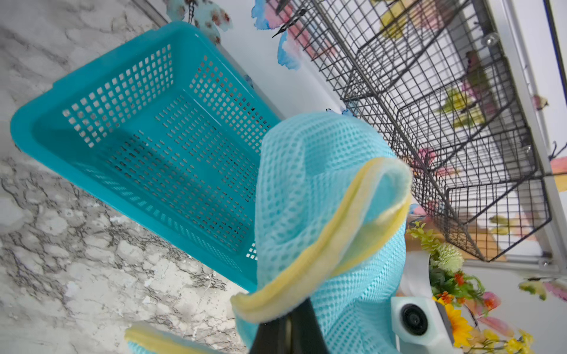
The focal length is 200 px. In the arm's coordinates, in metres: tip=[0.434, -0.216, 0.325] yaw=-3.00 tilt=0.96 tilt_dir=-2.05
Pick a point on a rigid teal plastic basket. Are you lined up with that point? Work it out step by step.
Rigid teal plastic basket: at (150, 127)
Going straight down, the gripper lands at: (165, 254)
Offset right in the image ≈ -0.050 m
Offset up in the image ≈ 0.196 m
Image right, in the arm's axes = (cos(yaw), sin(yaw)) = (cos(-3.00), sin(-3.00)) = (-0.990, -0.141)
Image up, in the arm's axes = (-sin(yaw), cos(yaw)) = (0.141, -0.990)
Move = offset right · image right + offset up · image up = -0.050 · (-0.990, -0.141) + 0.196 · (0.141, -0.990) = (0.077, -0.187) m
New position = tip + move = (0.434, -0.216) + (0.077, -0.187) = (0.511, -0.403) m
Distance to move = √(0.077² + (-0.187)²) = 0.202 m
Lined up (within 0.02 m)? 0.202 ≥ 0.02, so no
